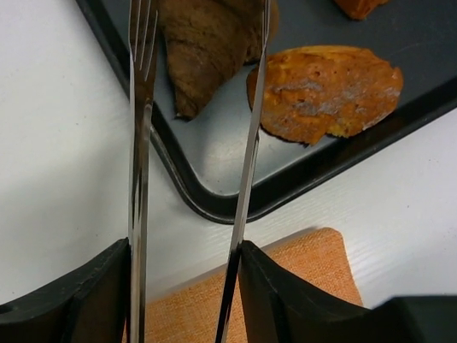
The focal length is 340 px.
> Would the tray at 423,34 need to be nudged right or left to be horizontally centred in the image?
left
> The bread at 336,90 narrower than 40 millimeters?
no
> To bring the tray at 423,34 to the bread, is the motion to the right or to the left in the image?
left
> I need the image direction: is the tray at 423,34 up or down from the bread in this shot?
up
